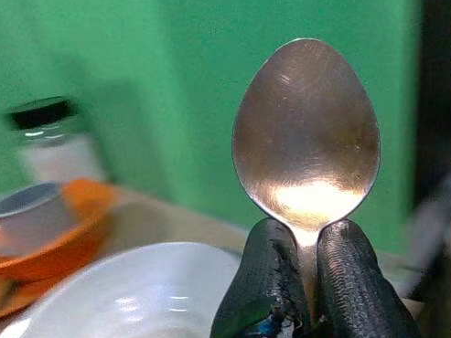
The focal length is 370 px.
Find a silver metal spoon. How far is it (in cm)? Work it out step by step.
Pixel: (306, 126)
Edges: (252, 199), (378, 126)
Span in the image = √((378 - 252)² + (199 - 126)²) = 146 px
True span ≈ 4.3 cm
Distance from the camera = focal length · true span / span in the image = 370 · 4.3 / 146 = 10.9 cm
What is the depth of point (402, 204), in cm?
26.8
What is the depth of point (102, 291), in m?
0.280
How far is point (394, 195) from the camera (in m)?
0.266
